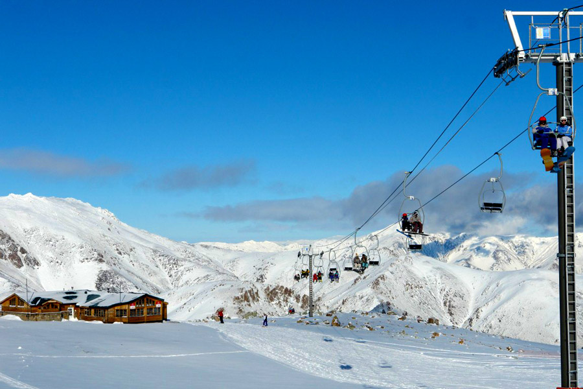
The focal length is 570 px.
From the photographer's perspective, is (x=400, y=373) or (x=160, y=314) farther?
(x=160, y=314)

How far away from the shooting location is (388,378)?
3109cm

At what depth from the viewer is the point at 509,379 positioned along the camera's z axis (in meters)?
32.0

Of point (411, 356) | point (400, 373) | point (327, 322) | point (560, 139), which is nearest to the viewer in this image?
point (560, 139)

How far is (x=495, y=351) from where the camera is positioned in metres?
49.8

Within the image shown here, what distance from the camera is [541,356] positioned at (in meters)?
48.7

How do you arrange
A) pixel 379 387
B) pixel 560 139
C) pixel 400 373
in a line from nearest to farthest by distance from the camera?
pixel 560 139
pixel 379 387
pixel 400 373

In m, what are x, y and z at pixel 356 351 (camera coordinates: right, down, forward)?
(4.92, 11.87, 43.34)

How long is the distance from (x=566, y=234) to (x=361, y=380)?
1568 centimetres

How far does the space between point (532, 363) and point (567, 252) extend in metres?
27.5

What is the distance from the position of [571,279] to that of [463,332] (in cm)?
5343

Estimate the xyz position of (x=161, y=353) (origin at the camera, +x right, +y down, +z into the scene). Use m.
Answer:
(-8.34, 10.21, 36.81)

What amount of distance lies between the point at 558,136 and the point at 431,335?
1817 inches

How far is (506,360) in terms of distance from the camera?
42406 millimetres

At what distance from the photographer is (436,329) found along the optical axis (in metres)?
67.6

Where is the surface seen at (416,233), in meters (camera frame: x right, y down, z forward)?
(6.71, 2.08, 30.88)

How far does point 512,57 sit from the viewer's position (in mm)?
18594

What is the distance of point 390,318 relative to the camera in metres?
74.8

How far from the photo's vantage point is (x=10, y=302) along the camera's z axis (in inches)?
2931

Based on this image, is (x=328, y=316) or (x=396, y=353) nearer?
(x=396, y=353)

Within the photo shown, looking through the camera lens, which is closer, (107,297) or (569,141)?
(569,141)

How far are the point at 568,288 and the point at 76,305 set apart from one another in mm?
69526

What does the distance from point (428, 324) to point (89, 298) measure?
146 feet
